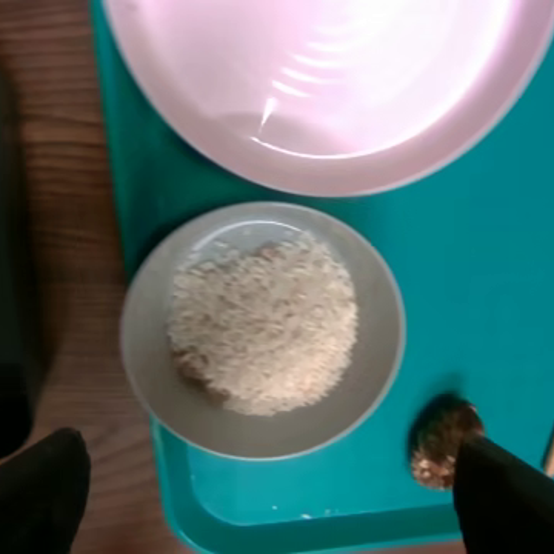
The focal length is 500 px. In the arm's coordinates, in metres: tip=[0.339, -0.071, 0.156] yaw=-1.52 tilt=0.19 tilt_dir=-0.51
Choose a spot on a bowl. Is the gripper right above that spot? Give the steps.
Bowl: at (246, 225)
Spot straight below the gripper: (240, 255)
Error right in the image ~ 0.004 m
Error up in the image ~ 0.015 m
Image right, in the arm's axes = (cos(yaw), sin(yaw)) = (cos(-1.52), sin(-1.52)) = (0.051, -0.999)
Image up, in the arm's axes = (-sin(yaw), cos(yaw)) = (0.999, 0.051)
Move = error right * image right + error up * image up = 0.004 * (0.051, -0.999) + 0.015 * (0.999, 0.051) = (0.015, -0.003) m
Target = tip + move = (0.339, -0.071) + (0.015, -0.003) = (0.354, -0.074) m
Length of the move = sqrt(0.015**2 + (-0.003)**2) = 0.015 m
Lined up (within 0.02 m)? 0.015 < 0.02, so yes
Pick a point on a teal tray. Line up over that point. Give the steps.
Teal tray: at (496, 236)
Spot straight below the gripper: (240, 255)
Error right in the image ~ 0.133 m
Error up in the image ~ 0.007 m
Image right, in the arm's axes = (cos(yaw), sin(yaw)) = (cos(-1.52), sin(-1.52)) = (0.051, -0.999)
Image up, in the arm's axes = (-sin(yaw), cos(yaw)) = (0.999, 0.051)
Move = error right * image right + error up * image up = 0.133 * (0.051, -0.999) + 0.007 * (0.999, 0.051) = (0.014, -0.133) m
Target = tip + move = (0.339, -0.071) + (0.014, -0.133) = (0.353, -0.204) m
Length of the move = sqrt(0.014**2 + (-0.133)**2) = 0.134 m
Lined up to begin with (within 0.02 m)? 0.134 >= 0.02, so no
